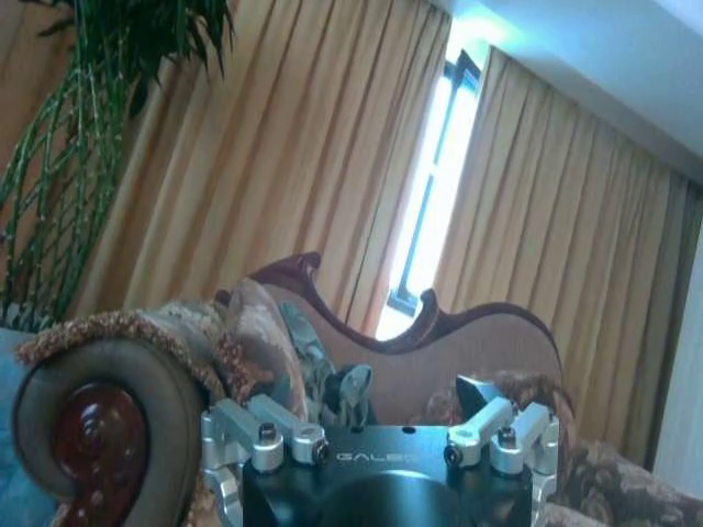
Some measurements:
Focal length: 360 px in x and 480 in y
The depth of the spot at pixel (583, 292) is 8.4 feet.
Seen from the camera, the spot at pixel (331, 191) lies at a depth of 7.0 feet.
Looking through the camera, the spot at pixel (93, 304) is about 5.4 feet away.
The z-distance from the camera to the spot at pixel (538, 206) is 8.2 feet.
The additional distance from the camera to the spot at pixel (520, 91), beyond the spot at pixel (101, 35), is 4.1 feet.
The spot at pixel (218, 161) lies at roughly 6.5 feet from the camera.
